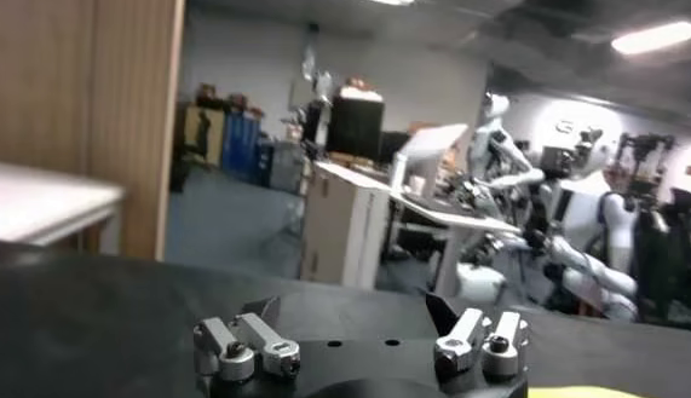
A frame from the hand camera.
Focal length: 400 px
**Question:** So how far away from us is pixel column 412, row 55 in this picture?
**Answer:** About 705.8 centimetres.

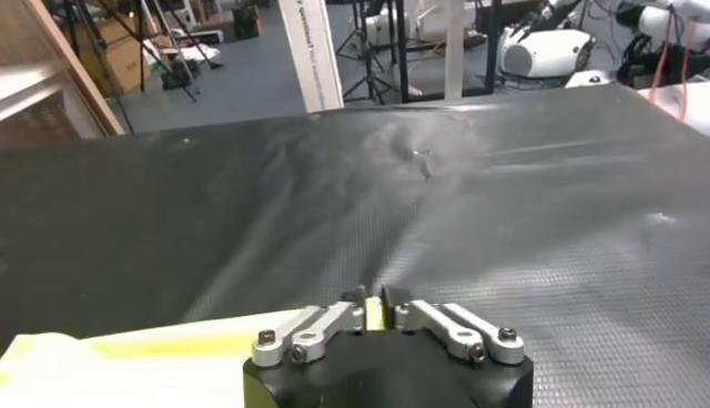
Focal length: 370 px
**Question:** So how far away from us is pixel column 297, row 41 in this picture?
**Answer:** About 101.1 centimetres.

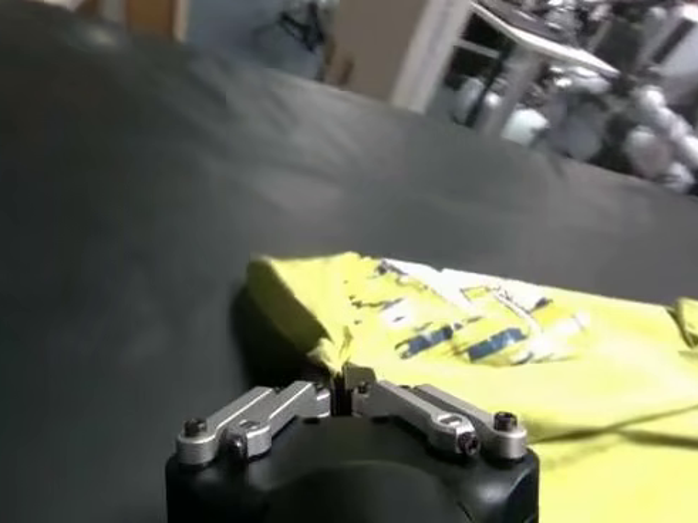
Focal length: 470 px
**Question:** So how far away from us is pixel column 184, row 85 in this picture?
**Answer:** About 42.6 centimetres.

